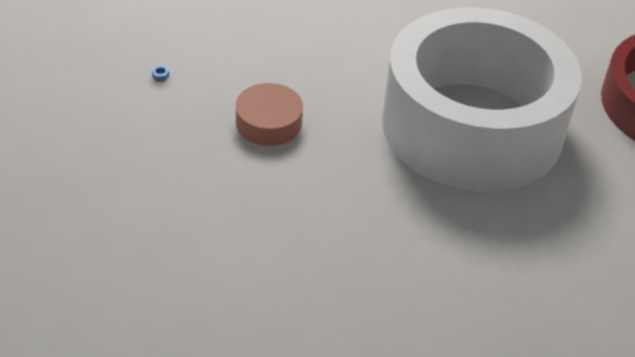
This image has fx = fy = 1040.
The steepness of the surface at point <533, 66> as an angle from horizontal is 90 deg.
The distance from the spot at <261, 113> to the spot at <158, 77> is 3.0 in.
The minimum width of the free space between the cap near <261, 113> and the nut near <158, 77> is 2.1 in.
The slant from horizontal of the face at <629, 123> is 90 deg.
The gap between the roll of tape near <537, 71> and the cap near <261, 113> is 1.9 in.
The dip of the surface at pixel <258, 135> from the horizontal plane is 90 deg.
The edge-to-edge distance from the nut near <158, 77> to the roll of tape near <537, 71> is 5.2 in.
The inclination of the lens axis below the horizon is 46 deg.
